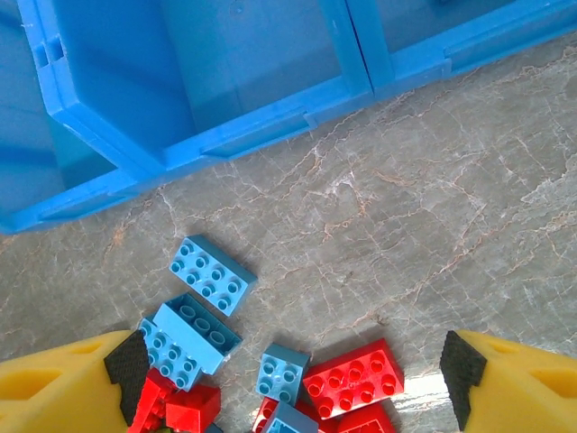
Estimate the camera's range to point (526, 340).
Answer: That's 225 millimeters.
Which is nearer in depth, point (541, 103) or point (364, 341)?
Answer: That's point (541, 103).
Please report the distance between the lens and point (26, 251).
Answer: It's roughly 356 millimeters from the lens.
